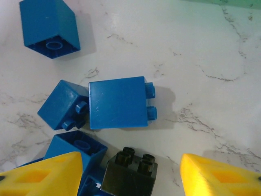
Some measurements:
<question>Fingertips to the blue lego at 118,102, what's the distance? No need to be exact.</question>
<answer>About 36 millimeters.</answer>
